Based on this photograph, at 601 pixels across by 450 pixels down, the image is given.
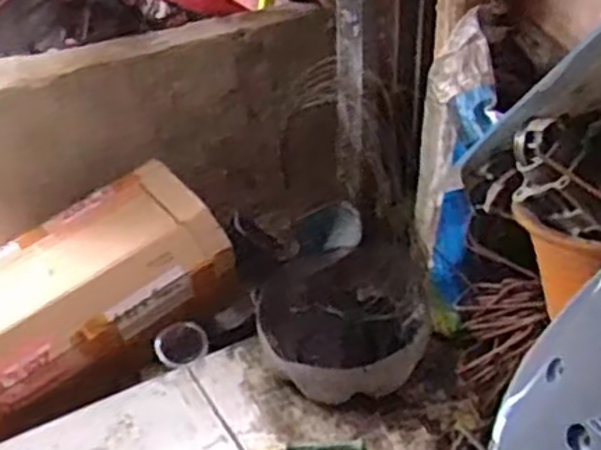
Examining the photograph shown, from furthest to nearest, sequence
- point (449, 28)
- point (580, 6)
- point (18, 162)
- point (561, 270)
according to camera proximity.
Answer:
point (18, 162)
point (449, 28)
point (580, 6)
point (561, 270)

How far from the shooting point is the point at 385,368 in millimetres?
1137

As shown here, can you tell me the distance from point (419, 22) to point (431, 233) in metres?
0.353

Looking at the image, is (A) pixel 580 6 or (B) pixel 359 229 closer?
(A) pixel 580 6

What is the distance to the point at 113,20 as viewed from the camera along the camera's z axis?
1.577m

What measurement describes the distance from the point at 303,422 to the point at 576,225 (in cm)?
50.2

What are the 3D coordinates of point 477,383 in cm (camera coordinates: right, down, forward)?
(24.9, 22.3, 113.3)

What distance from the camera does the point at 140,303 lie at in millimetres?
1201

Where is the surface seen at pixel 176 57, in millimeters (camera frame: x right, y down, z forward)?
(-203, -277, 1366)

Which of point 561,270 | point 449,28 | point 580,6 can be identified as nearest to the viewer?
point 561,270

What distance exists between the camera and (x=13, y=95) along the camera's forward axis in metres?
1.257

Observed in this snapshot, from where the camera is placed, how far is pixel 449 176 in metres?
1.133

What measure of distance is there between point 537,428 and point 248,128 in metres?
0.806

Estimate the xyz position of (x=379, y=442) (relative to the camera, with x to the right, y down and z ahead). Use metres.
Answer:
(0.110, 0.298, 1.117)

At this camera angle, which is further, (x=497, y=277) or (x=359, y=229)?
(x=359, y=229)

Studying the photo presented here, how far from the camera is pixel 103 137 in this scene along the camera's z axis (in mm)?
1368

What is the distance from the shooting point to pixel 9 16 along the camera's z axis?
141.5 cm

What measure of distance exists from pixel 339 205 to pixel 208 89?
300 mm

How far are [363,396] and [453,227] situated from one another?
272 millimetres

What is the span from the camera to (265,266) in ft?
4.667

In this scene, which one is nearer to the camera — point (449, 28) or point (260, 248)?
point (449, 28)

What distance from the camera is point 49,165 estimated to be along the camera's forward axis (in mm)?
1334

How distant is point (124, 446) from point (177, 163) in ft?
1.690
